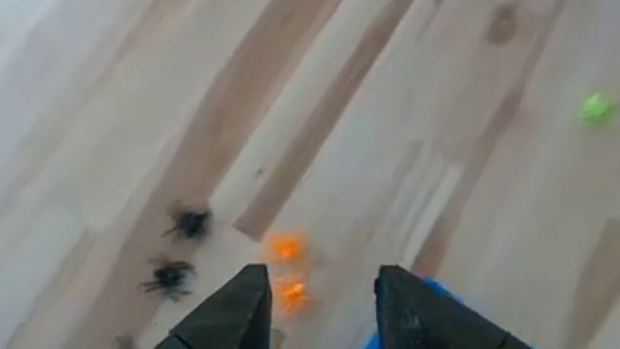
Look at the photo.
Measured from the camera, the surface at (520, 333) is 33.4 centimetres away.
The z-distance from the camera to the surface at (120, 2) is 39.1 centimetres.
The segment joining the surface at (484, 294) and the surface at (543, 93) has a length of 14.7 centimetres.
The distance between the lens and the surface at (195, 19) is 39.0 centimetres.
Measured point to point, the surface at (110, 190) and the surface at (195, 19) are 13.7 centimetres apart.
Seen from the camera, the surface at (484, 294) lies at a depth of 34.0 centimetres.
